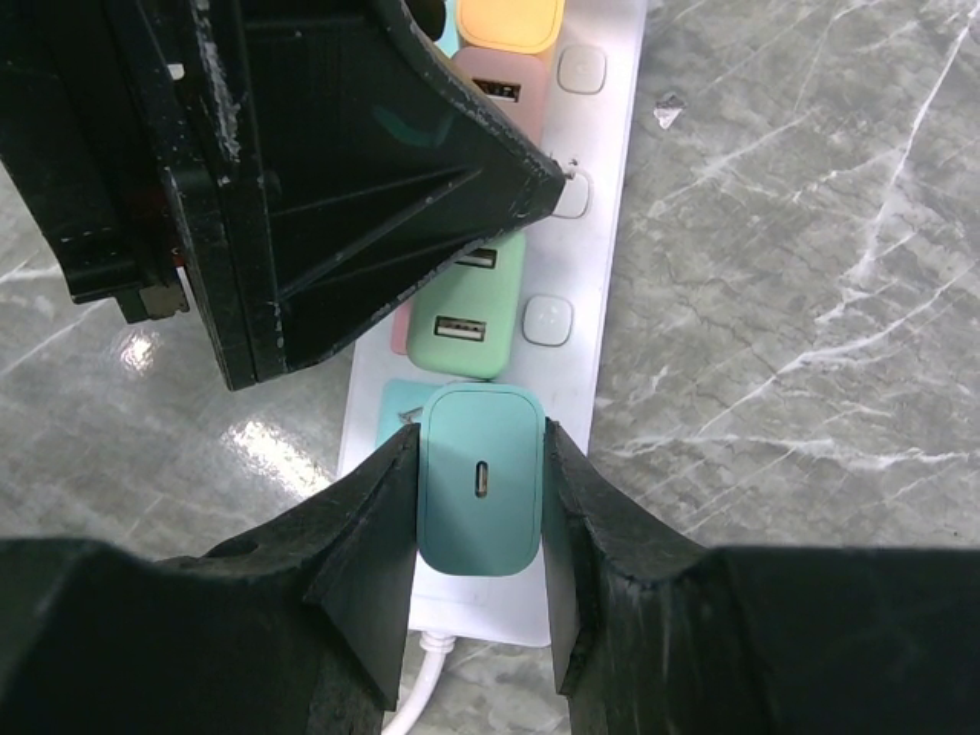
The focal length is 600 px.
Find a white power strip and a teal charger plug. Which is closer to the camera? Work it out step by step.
White power strip: at (587, 126), depth ≈ 19.5 cm
Teal charger plug: at (481, 458), depth ≈ 13.5 cm
Comparison: 13.5 < 19.5
Answer: teal charger plug
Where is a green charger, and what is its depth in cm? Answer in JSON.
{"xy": [464, 314], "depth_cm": 14.7}
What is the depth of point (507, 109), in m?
0.150
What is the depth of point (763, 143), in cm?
22.6
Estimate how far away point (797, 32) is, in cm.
22.8
